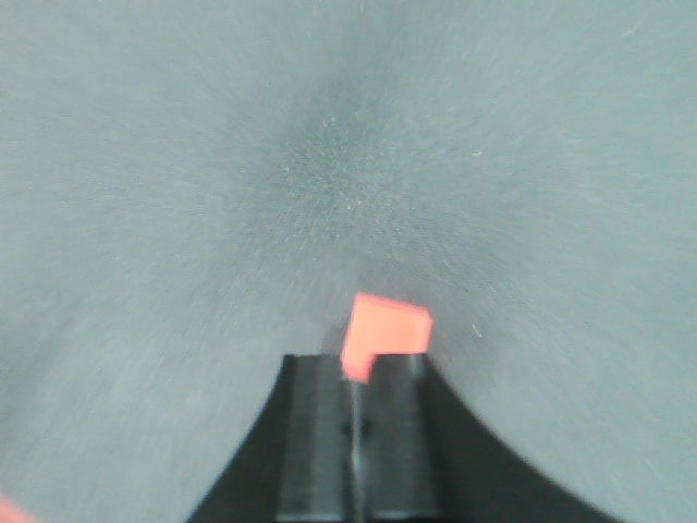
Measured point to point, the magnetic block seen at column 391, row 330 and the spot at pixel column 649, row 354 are 13cm apart.
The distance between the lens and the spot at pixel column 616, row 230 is 28cm.
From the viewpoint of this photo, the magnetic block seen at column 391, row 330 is 25cm away.
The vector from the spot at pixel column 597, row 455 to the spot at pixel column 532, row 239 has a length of 11cm.
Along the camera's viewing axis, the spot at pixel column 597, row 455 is 25cm out.
